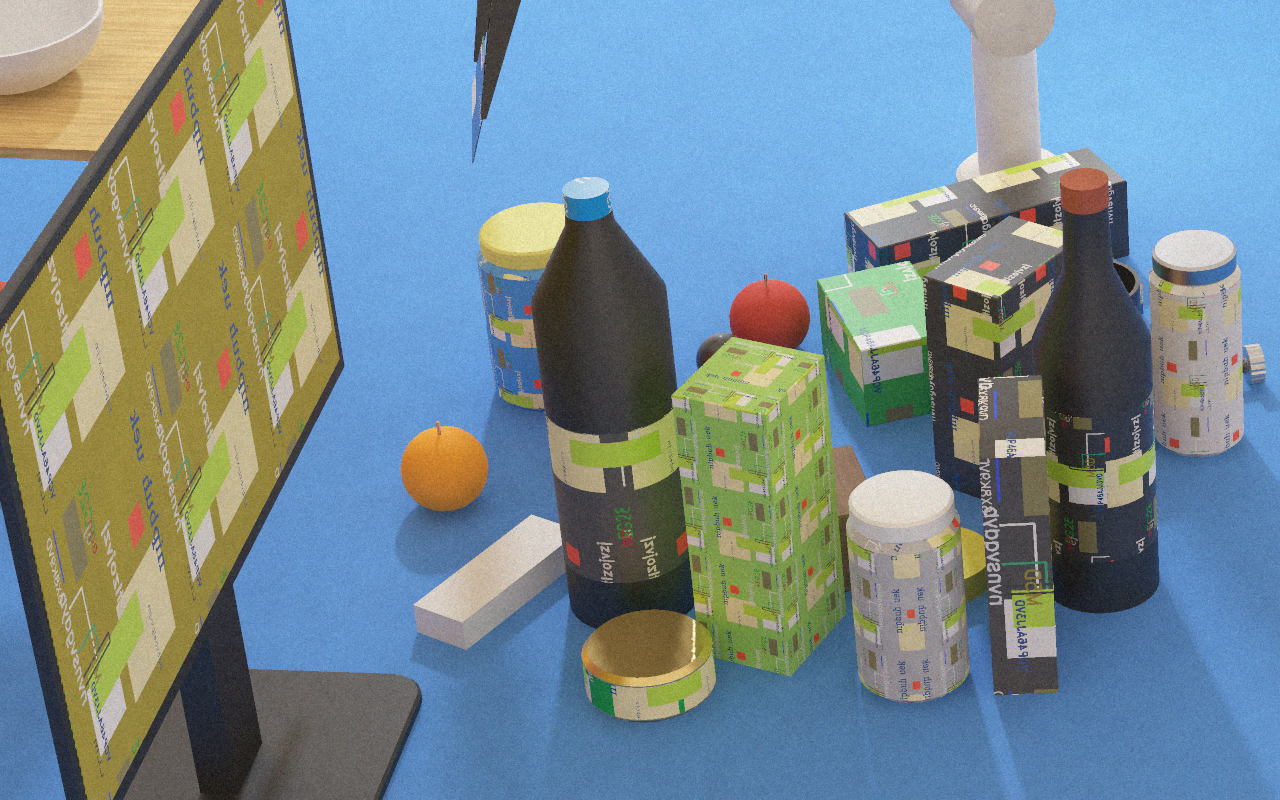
The estimated depth of the block at (493, 584) from the camera is 8 feet.
The estimated depth of the jar at (907, 586) from the camera is 8 feet.
The estimated depth of the bottle at (1097, 416) from the camera is 8 feet.
